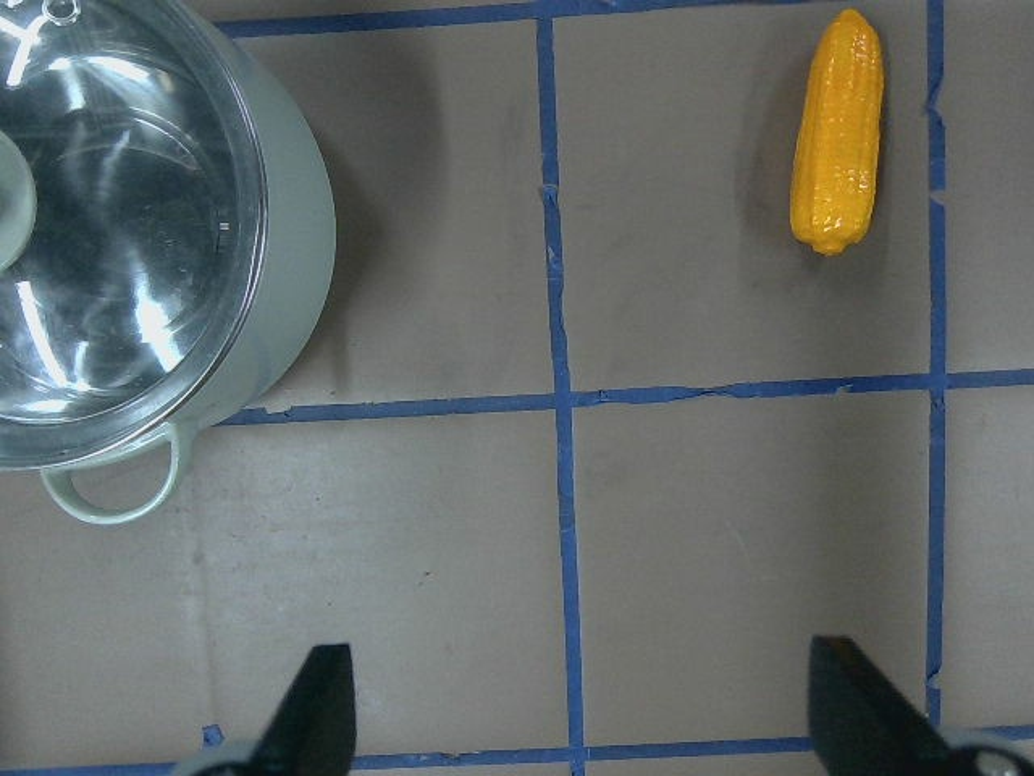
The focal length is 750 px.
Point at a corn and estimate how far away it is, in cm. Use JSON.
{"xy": [837, 138], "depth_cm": 41.9}
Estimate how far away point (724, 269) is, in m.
0.46
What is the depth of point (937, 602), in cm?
48.3
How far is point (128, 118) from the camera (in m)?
0.42
